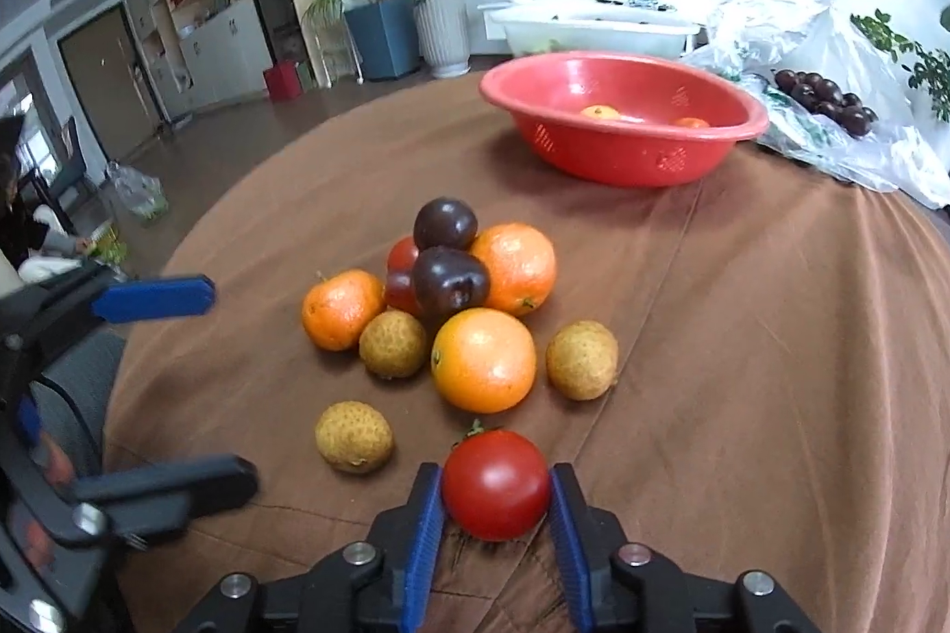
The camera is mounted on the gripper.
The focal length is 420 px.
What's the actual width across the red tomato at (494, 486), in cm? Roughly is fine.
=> 3
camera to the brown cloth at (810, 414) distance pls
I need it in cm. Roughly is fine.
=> 13
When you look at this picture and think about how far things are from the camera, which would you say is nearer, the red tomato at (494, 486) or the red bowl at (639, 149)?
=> red tomato
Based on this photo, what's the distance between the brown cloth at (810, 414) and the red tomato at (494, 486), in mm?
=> 131
